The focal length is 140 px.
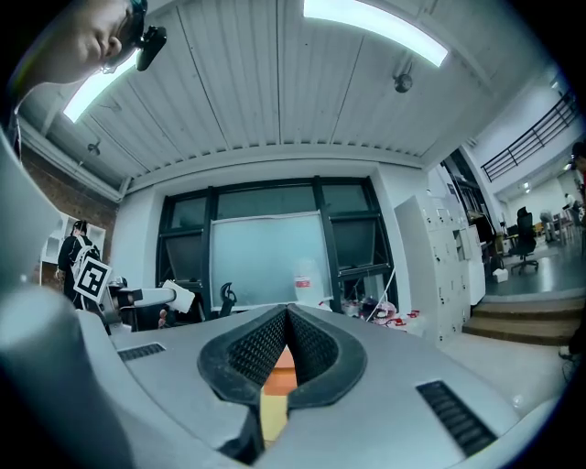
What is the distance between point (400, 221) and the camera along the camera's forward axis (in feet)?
4.989

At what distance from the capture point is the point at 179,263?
1748 millimetres

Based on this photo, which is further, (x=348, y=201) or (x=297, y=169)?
(x=348, y=201)

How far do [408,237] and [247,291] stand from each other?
6.966 feet

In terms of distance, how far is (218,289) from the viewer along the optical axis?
163.1 centimetres

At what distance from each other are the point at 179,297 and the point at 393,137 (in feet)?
8.839

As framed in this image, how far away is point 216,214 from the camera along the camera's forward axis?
6.329 ft

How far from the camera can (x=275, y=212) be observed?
1.998m

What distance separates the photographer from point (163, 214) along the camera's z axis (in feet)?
5.713

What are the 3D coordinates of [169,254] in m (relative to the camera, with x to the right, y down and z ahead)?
(-1.892, 0.301, 1.730)

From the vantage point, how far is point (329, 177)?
6.716 ft

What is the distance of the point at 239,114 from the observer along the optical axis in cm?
118.4

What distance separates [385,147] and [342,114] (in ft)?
3.350

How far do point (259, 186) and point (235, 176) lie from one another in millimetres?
381

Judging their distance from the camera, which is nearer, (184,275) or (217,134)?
(217,134)

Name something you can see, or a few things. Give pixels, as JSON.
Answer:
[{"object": "orange box", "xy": [285, 360]}]

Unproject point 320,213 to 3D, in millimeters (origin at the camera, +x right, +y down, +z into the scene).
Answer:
(397, -294, 1909)

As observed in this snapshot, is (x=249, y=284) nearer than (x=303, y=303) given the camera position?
No
